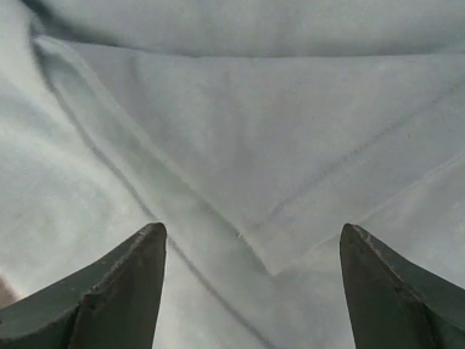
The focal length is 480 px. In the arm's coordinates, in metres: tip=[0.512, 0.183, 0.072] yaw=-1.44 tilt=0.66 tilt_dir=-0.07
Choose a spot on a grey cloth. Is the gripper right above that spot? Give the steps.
Grey cloth: at (256, 63)
Where the gripper would land: (239, 204)
Offset right in the image ≈ 0.010 m
Offset up in the image ≈ 0.052 m
Image right, in the arm's axes = (cos(yaw), sin(yaw)) = (cos(-1.44), sin(-1.44)) = (0.130, -0.991)
Image up, in the arm's axes = (-sin(yaw), cos(yaw)) = (0.991, 0.130)
Move = offset right × image right + offset up × image up = 0.010 × (0.130, -0.991) + 0.052 × (0.991, 0.130) = (0.053, -0.003) m
Target = tip + move = (0.512, 0.183) + (0.053, -0.003) = (0.565, 0.180) m
Distance to move = √(0.053² + (-0.003)²) = 0.053 m
Lined up (within 0.02 m)? 0.053 ≥ 0.02, so no
